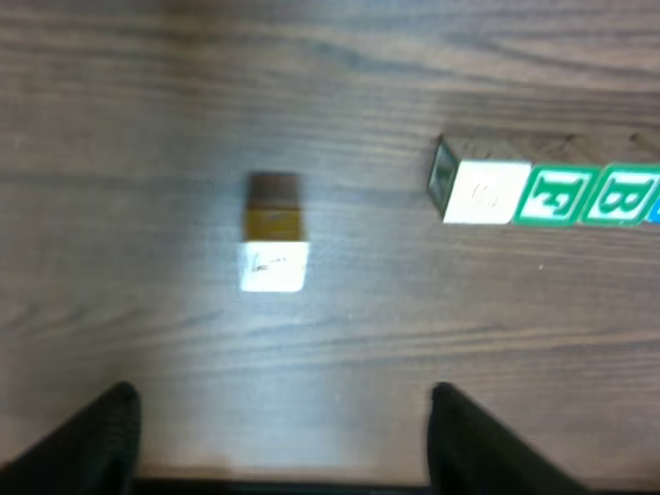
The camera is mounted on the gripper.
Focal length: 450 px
Query: In the camera's view, should the gripper head right or left to get from the green block at (560,184) to the whitish block at (272,260)? Format: JSON
Result: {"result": "left"}
Query: After rotating the frame by 180°, which direction from the green block at (560,184), left or right, would you look to find the whitish block at (272,260)? Format: JSON
Result: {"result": "right"}
